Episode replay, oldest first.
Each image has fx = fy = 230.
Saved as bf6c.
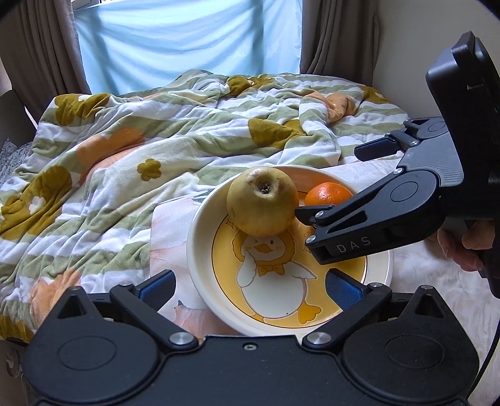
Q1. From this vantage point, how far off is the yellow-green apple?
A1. About 20.1 cm

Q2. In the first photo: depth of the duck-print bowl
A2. About 21.0 cm

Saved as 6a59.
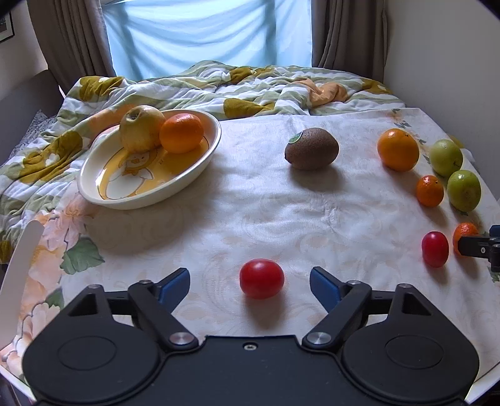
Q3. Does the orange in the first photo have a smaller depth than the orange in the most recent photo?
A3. Yep

